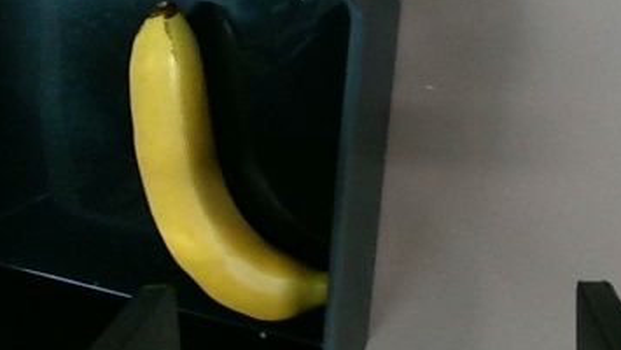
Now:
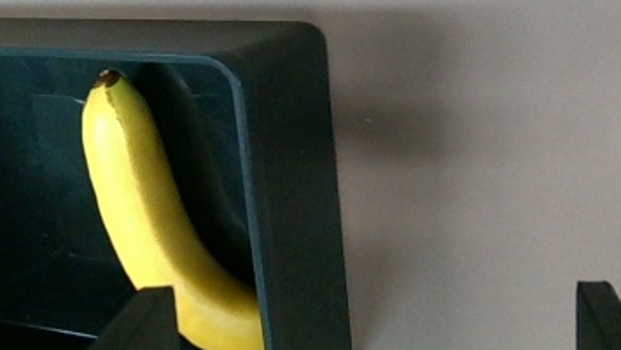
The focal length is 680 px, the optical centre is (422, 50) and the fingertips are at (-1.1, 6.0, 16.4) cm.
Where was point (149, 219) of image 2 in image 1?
[189, 160]
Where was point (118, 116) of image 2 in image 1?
[173, 49]
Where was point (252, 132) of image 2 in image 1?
[359, 70]
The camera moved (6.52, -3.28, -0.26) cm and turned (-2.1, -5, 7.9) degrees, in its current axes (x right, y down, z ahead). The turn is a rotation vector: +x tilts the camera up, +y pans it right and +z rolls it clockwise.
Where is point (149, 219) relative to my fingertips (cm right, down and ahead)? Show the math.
Same point in image 1: (189, 160)
Lens distortion: small
Corrected for the turn = (189, 160) rotated by (2.1, 5, -7.9) degrees = (269, 158)
Shift in x = 269 - 149 = 120 px
Pixels from centre = 269 - 422 = -153 px
Depth = (focal length · move right - pixels from centre · move ahead) / shift = (680 · 6.52 - (-153) · (-0.26)) / 120 = (4433.6 - 39.78) / 120 = 4393.82 / 120 = 36.6 cm
Right of the camera = (x - centre x) · depth / focal length = (149 - 422) · 36.6 / 680 = -14.7 cm
Down from the camera = (y - centre y) · depth / focal length = (219 - 50) · 36.6 / 680 = 9.1 cm
From the fingertips = (right, down, depth) - fingertips = (-14.7, 9.1, 36.6) - (-1.1, 6.0, 16.4) = (-13.6, 3.1, 20.2) cm
Between the fingers? no
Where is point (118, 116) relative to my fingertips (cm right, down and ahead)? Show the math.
Same point in image 1: (173, 49)
Lens distortion: small
Corrected for the turn = (173, 49) rotated by (2.1, 5, -7.9) degrees = (239, 54)
Shift in x = 239 - 118 = 121 px
Pixels from centre = 239 - 422 = -183 px
Depth = (focal length · move right - pixels from centre · move ahead) / shift = (680 · 6.52 - (-183) · (-0.26)) / 121 = (4433.6 - 47.58) / 121 = 4386.02 / 121 = 36.2 cm
Right of the camera = (x - centre x) · depth / focal length = (118 - 422) · 36.2 / 680 = -16.2 cm
Down from the camera = (y - centre y) · depth / focal length = (116 - 50) · 36.2 / 680 = 3.5 cm
From the fingertips = (right, down, depth) - fingertips = (-16.2, 3.5, 36.2) - (-1.1, 6.0, 16.4) = (-15.1, -2.5, 19.8) cm
Between the fingers? no
